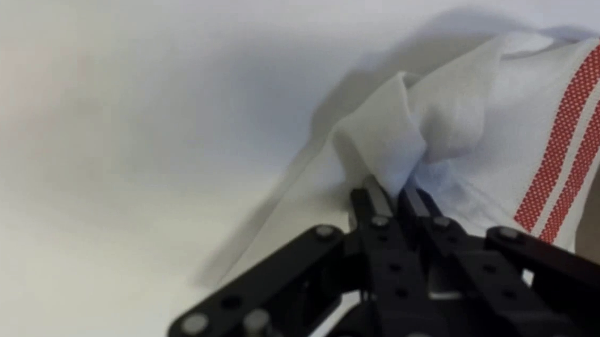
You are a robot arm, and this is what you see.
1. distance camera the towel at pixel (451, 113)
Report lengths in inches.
5.9 in
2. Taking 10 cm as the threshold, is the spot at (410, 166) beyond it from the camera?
yes
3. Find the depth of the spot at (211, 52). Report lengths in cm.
16.8 cm
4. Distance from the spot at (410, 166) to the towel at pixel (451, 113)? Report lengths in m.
0.026 m
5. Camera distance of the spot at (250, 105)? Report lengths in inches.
6.8 in
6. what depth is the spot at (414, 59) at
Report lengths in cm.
16.0 cm
